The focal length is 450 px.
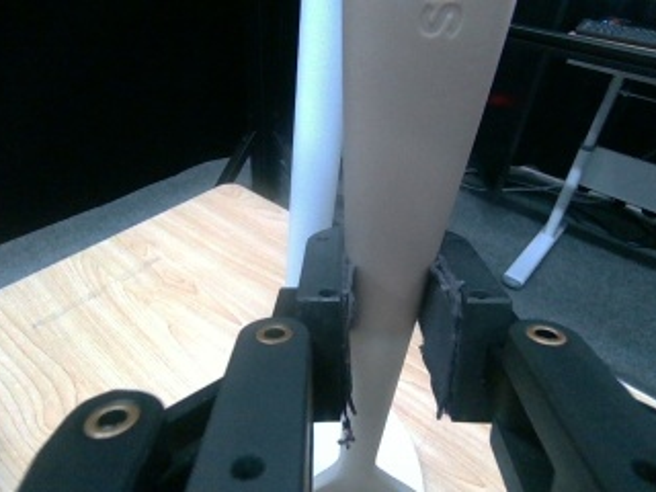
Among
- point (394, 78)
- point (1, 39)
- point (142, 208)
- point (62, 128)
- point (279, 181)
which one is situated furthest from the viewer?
point (279, 181)

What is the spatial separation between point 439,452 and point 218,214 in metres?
0.429

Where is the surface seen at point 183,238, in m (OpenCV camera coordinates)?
(-0.191, -0.010, 0.596)

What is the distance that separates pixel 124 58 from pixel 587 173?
1.577 meters

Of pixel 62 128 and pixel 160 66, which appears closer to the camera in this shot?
pixel 62 128

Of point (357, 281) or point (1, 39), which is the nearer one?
point (357, 281)

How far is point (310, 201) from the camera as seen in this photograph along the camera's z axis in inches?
8.08

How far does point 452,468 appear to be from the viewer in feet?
1.215

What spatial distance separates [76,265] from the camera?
1.776 feet

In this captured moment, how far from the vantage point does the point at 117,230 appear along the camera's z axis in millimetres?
1493

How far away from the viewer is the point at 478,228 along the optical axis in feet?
5.853

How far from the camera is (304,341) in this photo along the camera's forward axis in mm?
69

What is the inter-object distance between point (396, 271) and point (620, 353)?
152.2 cm

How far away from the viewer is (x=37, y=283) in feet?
1.679

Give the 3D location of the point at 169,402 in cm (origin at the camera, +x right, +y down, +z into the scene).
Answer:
(-14.3, 14.1, 40.4)

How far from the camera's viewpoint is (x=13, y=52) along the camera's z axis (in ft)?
3.760

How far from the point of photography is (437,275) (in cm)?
8.5

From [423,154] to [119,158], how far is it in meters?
1.613

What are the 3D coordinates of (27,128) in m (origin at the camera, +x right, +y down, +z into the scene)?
(-0.832, -0.327, 1.249)

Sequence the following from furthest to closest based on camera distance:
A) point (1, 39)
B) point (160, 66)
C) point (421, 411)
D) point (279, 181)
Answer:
point (279, 181) > point (160, 66) > point (1, 39) > point (421, 411)

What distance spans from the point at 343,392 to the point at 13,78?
1.441 meters

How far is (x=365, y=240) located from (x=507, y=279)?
155.4 cm

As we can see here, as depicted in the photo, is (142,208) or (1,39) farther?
(142,208)
